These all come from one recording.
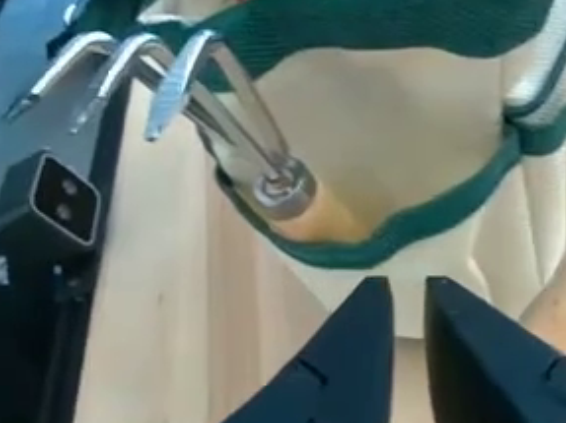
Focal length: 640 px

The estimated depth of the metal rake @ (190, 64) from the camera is 113 mm.
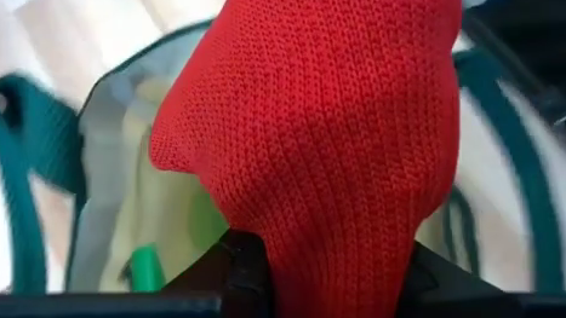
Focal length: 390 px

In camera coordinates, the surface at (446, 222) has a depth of 261 mm.
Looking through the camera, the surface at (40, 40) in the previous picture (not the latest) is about 2832 mm away.
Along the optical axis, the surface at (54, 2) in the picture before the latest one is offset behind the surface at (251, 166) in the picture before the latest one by 2860 mm.
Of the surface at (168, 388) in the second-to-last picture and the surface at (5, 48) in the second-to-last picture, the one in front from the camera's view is the surface at (168, 388) in the second-to-last picture.
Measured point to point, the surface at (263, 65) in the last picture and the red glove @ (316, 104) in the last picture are 14 mm apart.
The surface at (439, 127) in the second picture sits 71 mm from the camera.
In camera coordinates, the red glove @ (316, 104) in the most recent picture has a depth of 72 mm.
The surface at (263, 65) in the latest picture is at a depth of 76 mm.
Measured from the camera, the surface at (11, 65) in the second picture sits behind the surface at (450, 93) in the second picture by 227 mm.
